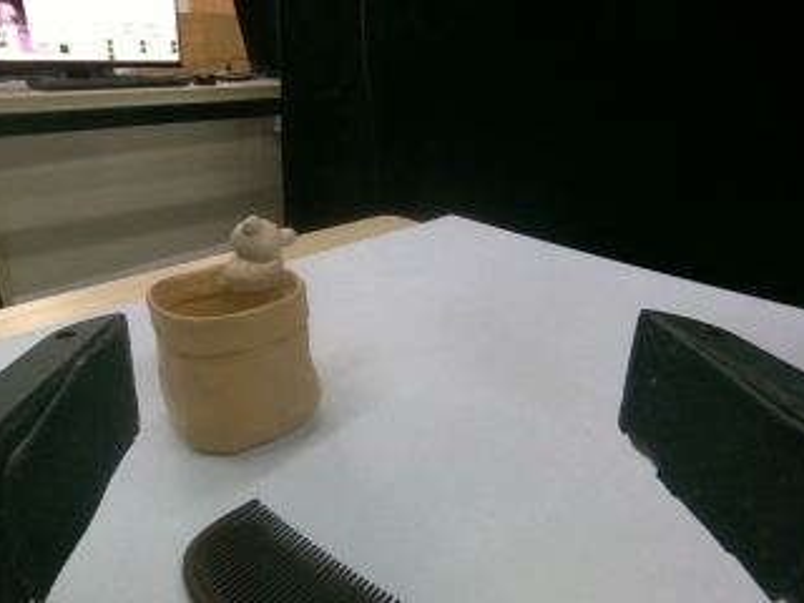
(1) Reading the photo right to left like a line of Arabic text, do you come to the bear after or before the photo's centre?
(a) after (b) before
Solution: a
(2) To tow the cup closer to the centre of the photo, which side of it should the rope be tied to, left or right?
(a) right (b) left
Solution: a
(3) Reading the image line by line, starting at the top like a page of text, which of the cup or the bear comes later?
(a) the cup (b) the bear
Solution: a
